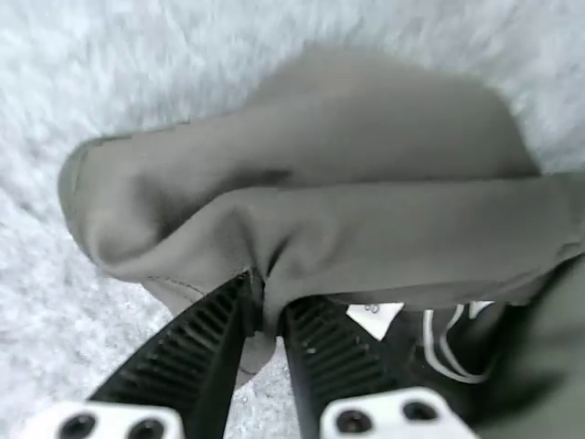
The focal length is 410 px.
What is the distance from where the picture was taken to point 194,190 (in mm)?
143

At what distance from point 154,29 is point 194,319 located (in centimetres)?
11.1

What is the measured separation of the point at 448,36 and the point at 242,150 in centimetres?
9.0

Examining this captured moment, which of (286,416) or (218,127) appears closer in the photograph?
(218,127)

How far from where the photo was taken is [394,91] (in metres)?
0.145

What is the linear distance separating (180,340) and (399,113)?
0.103 m

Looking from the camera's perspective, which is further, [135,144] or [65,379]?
[65,379]

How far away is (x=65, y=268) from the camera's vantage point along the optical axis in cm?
17.1

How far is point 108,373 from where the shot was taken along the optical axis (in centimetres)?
17.9

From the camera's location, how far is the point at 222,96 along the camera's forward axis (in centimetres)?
16.1

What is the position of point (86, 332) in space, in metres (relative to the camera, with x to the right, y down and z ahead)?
(-0.082, 0.049, 0.176)

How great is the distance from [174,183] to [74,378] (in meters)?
0.103

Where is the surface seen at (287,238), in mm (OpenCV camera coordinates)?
(2, 7, 130)

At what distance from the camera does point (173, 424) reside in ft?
0.231

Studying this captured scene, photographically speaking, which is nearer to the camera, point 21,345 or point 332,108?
point 332,108

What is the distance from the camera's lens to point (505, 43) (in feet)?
0.520

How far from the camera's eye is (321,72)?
0.147 meters
